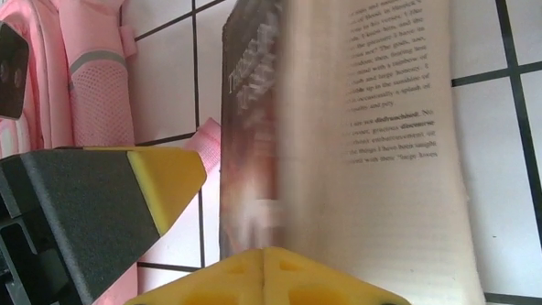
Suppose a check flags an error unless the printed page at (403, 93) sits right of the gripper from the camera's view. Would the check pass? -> yes
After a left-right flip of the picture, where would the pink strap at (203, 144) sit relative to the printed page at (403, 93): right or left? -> right
